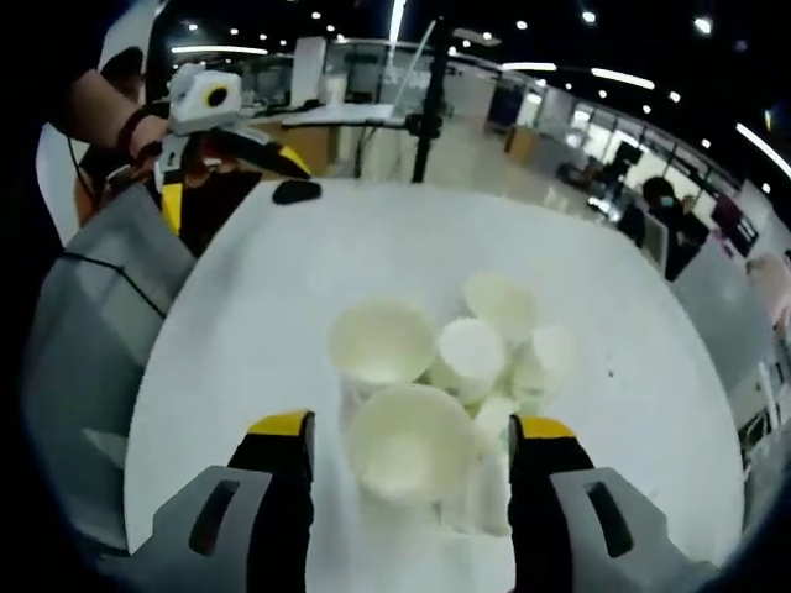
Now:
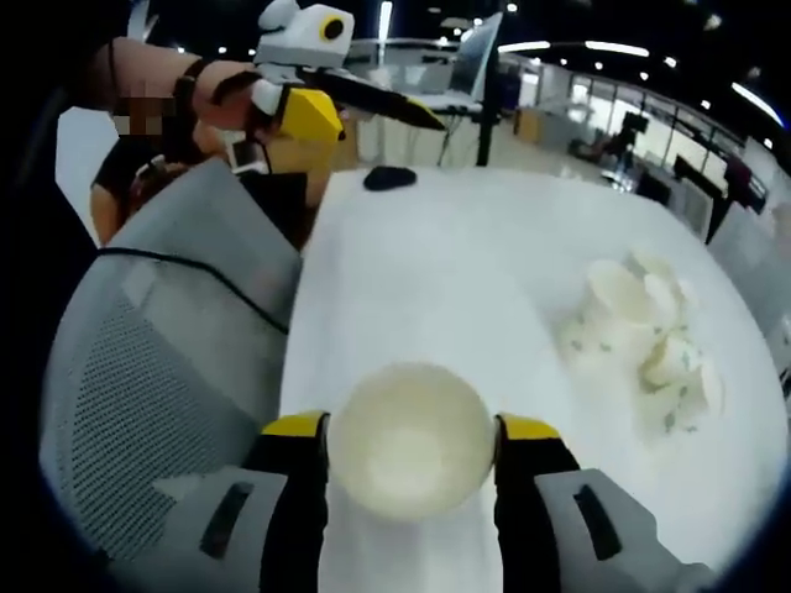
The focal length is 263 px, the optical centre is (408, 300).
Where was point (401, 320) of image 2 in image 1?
[231, 327]
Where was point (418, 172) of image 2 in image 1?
[327, 186]
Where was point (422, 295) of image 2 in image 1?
[255, 309]
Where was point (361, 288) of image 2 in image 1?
[219, 297]
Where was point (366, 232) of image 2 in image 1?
[248, 247]
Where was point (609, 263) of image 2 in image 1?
[399, 301]
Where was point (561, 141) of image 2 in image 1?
[551, 164]
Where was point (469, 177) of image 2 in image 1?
[382, 193]
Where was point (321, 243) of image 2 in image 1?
[216, 253]
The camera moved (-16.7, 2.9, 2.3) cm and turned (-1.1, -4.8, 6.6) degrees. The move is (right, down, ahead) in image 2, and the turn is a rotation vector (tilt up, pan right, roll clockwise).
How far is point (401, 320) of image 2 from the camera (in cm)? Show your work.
Same point in image 1: (231, 327)
Lens distortion: too large to triangulate
Estimated depth ≈ 24.0 cm
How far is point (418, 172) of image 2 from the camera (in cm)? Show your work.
Same point in image 1: (327, 186)
Lens distortion: too large to triangulate
Estimated depth ≈ 50.3 cm
